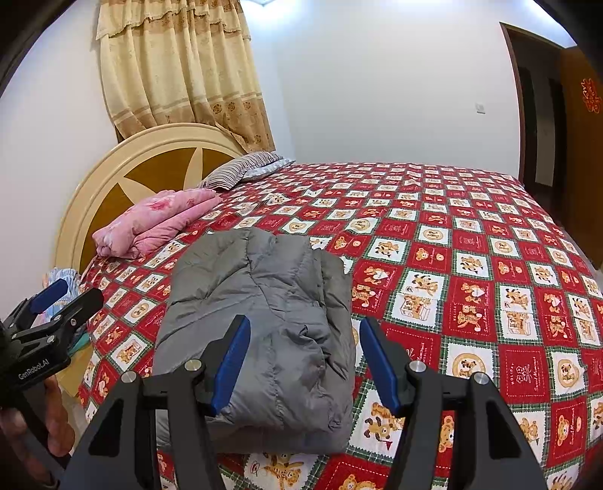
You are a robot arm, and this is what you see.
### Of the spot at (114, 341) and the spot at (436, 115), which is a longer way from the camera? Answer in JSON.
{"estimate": "spot at (436, 115)"}

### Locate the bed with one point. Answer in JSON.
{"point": [471, 234]}

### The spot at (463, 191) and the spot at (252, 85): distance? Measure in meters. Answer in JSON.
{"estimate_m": 1.798}

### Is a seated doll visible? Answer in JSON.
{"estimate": false}

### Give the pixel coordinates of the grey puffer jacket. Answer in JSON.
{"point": [264, 302]}

